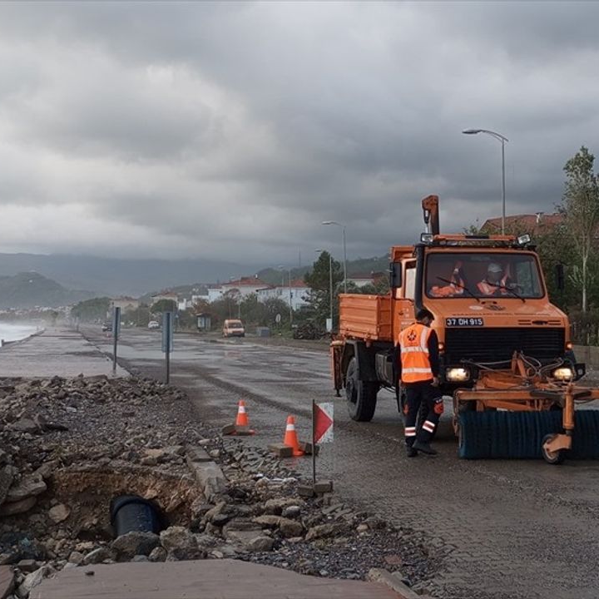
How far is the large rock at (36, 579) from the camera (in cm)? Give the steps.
Edge pixels: (20, 595), (51, 567)
True size ≈ 31.8 cm
Size in the image = √((51 − 20)² + (595 − 567)²) = 42 px
Focal length ≈ 920 px
Distance = focal length × true size ÷ size in the image = 920 × 31.8 ÷ 42 = 696.6 cm
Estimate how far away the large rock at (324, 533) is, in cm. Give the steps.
Edge pixels: (306, 534), (349, 527)
True size ≈ 36.2 cm
Size in the image = √((349 − 306)² + (534 − 527)²) = 44 px
Distance = focal length × true size ÷ size in the image = 920 × 36.2 ÷ 44 = 756.9 cm
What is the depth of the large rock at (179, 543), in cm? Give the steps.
Edge pixels: (160, 543), (199, 543)
True size ≈ 29.8 cm
Size in the image = 199 − 160 = 39 px
Distance = focal length × true size ÷ size in the image = 920 × 29.8 ÷ 39 = 703.0 cm
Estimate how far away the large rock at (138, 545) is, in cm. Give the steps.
Edge pixels: (110, 551), (159, 539)
True size ≈ 38.8 cm
Size in the image = √((159 − 110)² + (551 − 539)²) = 50 px
Distance = focal length × true size ÷ size in the image = 920 × 38.8 ÷ 50 = 713.9 cm
